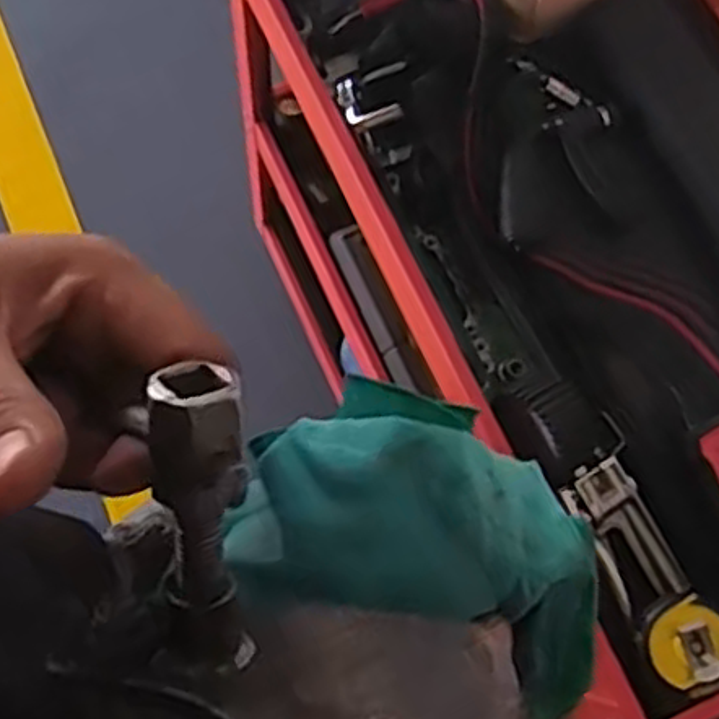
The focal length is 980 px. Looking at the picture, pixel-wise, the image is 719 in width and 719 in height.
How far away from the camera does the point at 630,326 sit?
2.369 feet

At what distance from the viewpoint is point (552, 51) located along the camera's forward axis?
0.822 m

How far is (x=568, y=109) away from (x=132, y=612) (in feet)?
1.997

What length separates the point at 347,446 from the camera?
0.290 meters

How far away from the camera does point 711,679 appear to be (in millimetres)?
652

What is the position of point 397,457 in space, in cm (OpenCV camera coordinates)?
(1.1, 2.8, 29.0)

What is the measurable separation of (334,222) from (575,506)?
49.7cm

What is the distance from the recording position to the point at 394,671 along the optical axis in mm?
246

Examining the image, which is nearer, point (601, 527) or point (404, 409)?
point (404, 409)

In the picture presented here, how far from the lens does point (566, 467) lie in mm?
689

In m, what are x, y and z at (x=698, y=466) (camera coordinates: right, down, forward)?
(0.226, 0.070, 0.675)

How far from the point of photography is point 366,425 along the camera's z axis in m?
0.291

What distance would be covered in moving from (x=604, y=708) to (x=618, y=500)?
13.4 cm

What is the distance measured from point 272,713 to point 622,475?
51.2cm

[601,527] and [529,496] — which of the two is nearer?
[529,496]

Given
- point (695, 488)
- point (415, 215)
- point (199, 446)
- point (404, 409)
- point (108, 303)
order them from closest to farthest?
1. point (199, 446)
2. point (108, 303)
3. point (404, 409)
4. point (695, 488)
5. point (415, 215)

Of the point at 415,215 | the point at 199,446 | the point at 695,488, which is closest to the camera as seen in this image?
the point at 199,446

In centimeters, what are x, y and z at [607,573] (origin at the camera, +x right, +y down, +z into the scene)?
(16.8, 14.4, 69.3)

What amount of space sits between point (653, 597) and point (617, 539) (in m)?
0.043

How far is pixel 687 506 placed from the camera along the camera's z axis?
68.6 centimetres

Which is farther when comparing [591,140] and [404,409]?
[591,140]

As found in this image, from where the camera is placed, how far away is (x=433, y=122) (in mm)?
738

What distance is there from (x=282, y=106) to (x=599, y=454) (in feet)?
1.827
